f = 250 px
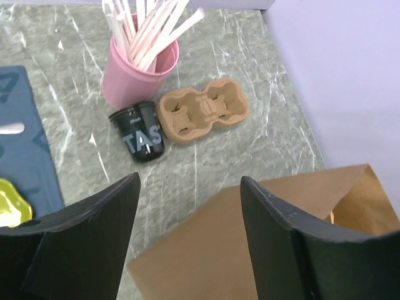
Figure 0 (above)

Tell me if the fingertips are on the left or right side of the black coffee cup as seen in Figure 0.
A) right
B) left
A)
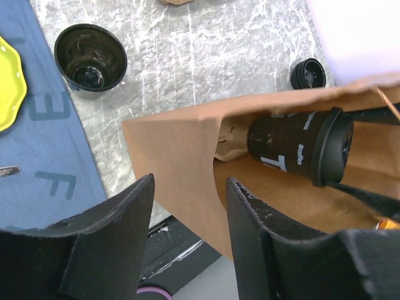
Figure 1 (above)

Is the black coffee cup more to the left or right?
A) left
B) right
B)
